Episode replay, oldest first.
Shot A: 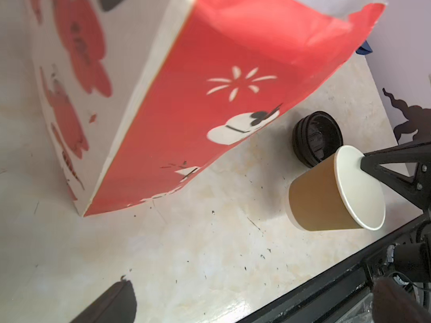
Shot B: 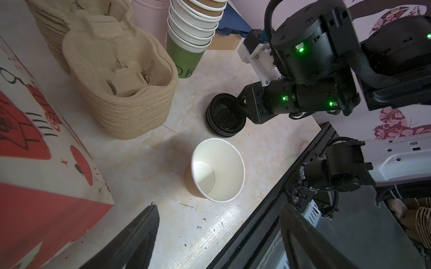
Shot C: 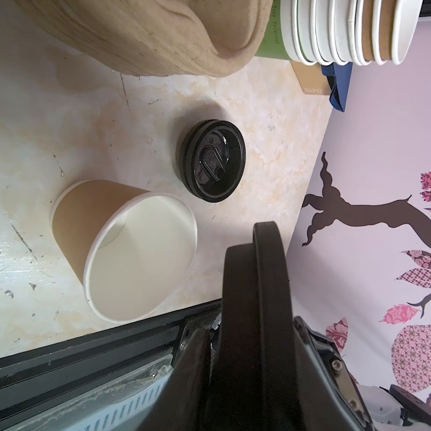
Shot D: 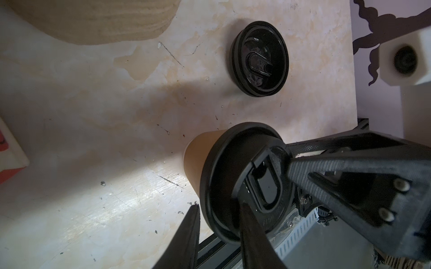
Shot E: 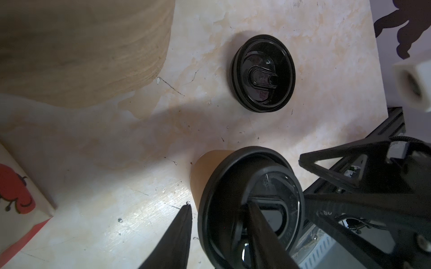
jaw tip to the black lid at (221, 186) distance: 1.6 cm
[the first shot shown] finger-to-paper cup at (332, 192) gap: 20.0 cm
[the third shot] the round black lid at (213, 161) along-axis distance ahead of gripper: 23.8 cm
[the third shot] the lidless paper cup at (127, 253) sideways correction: left 10.5 cm
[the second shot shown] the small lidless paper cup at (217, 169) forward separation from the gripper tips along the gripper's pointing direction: 16.8 cm
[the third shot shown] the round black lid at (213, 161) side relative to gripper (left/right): left
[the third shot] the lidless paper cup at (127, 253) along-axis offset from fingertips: 12.7 cm
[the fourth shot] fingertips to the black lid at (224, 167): 2.7 cm
